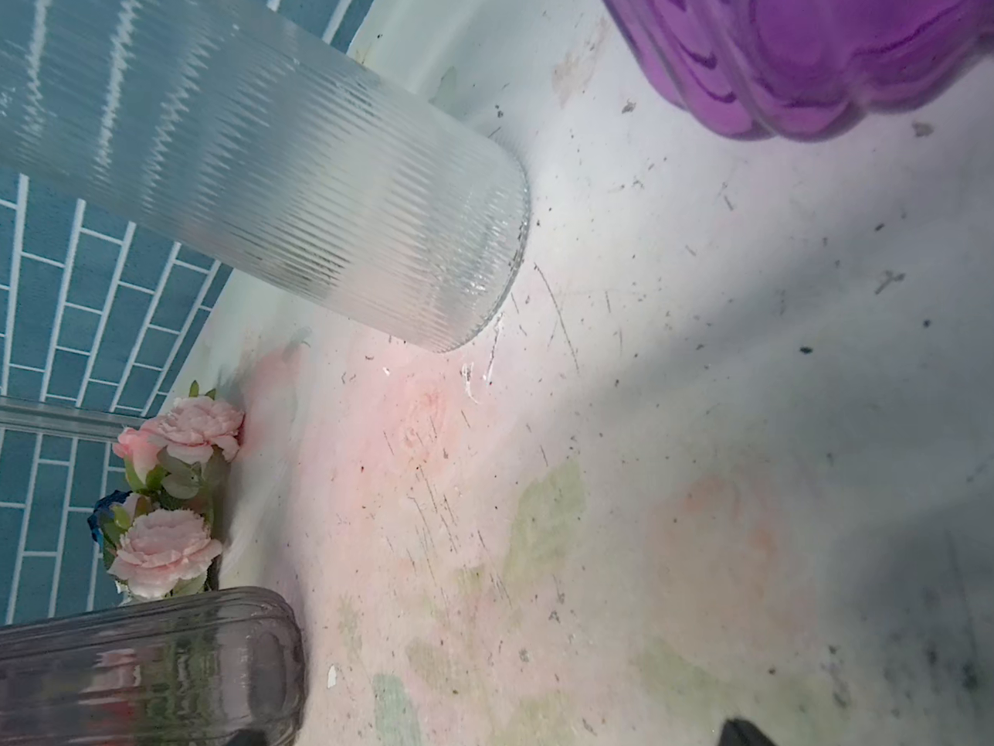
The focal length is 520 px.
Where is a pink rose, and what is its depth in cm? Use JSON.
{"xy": [167, 549], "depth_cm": 40.5}
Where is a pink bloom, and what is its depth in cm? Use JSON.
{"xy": [136, 445], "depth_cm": 45.0}
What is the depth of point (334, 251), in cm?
19.0
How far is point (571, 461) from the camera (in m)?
0.18
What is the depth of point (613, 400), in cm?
17.0
